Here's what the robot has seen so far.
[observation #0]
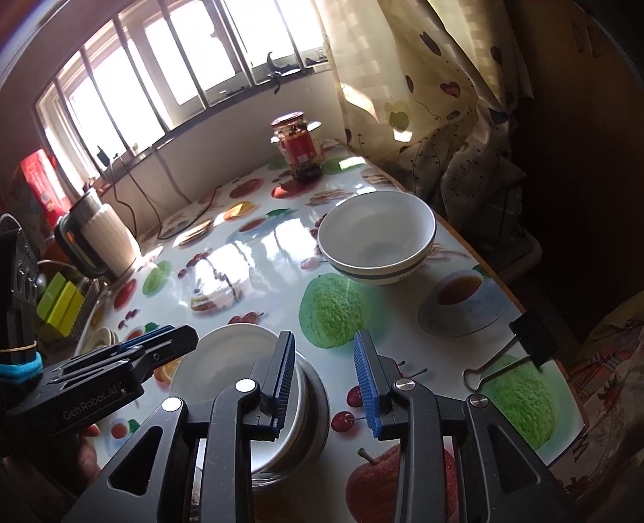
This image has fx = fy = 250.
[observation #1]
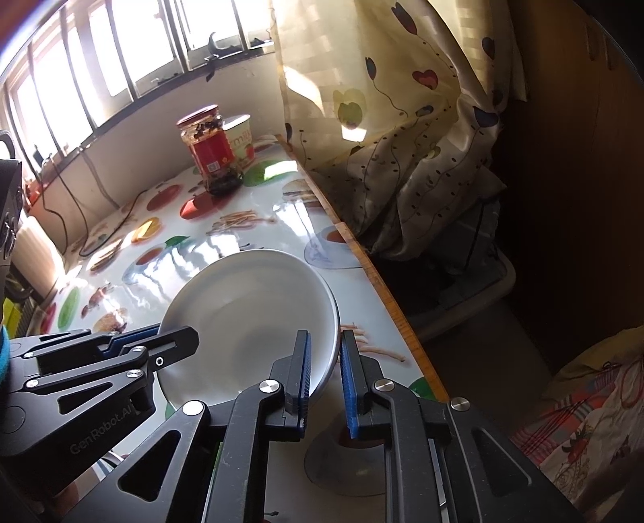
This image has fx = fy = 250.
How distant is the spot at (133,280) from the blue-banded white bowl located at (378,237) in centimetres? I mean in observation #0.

53.0

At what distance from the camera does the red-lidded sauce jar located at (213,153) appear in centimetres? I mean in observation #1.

29.2

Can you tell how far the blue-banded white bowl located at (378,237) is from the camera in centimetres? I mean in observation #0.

25.4

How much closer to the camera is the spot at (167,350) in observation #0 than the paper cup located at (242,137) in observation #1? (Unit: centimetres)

22.8

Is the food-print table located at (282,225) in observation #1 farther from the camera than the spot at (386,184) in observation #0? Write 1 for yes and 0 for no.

0

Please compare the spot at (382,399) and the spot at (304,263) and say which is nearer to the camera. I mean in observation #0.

spot at (382,399)

